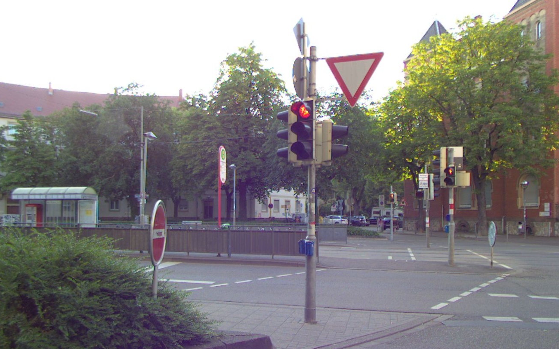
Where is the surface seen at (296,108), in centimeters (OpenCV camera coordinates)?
(23, -90, 613)

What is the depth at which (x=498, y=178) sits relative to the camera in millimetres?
35418

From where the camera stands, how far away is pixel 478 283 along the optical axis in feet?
29.7

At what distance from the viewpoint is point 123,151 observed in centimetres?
3696

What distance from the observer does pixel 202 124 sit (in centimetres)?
3423

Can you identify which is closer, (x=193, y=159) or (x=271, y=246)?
(x=271, y=246)

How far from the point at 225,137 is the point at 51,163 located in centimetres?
1935

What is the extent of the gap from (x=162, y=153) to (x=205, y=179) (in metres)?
7.50

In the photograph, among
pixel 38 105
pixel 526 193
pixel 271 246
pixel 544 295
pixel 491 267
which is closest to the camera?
pixel 544 295

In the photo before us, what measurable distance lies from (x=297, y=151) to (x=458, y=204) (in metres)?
36.6

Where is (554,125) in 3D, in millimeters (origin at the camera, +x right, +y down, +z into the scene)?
(17557, -2967, 28126)

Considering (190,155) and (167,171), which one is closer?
(190,155)

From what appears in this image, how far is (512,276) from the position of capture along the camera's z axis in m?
10.1

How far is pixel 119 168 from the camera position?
3764 centimetres

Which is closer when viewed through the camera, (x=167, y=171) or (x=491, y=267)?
(x=491, y=267)

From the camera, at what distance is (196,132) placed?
113 feet

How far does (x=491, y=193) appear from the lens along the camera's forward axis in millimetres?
35926

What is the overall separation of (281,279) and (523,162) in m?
29.8

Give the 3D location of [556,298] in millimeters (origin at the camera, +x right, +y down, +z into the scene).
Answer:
(4970, 2151, 7683)

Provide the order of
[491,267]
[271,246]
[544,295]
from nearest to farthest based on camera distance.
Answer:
1. [544,295]
2. [491,267]
3. [271,246]

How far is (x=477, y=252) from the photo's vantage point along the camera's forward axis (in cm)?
1618

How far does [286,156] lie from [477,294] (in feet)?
15.1

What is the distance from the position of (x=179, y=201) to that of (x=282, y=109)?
53396 millimetres
